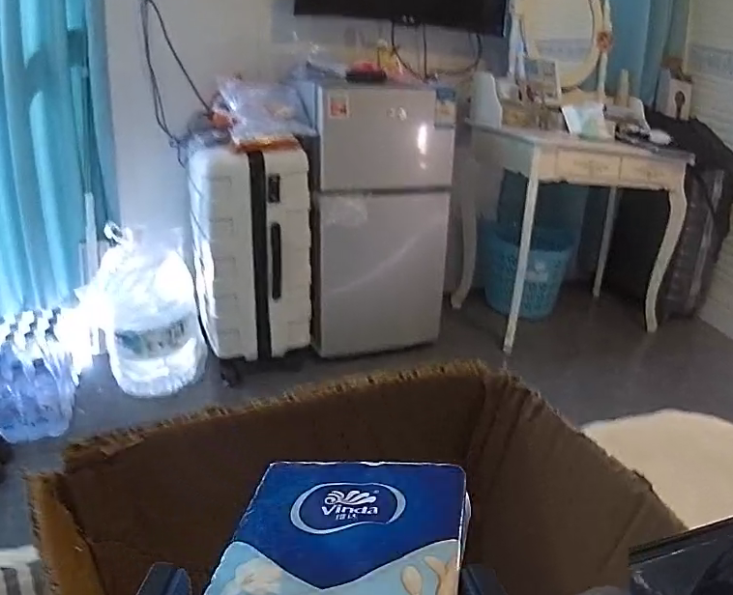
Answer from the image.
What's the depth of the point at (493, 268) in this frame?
The camera is separated from the point at (493, 268) by 7 ft.
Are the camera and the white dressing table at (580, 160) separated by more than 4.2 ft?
Yes.
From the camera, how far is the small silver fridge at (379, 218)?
The scene depth at the small silver fridge at (379, 218) is 5 ft.
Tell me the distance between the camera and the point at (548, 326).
Seen from the camera, the point at (548, 326) lies at a depth of 7 ft.
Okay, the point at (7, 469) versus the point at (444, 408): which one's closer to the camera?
Out of the point at (7, 469) and the point at (444, 408), closest to the camera is the point at (444, 408).
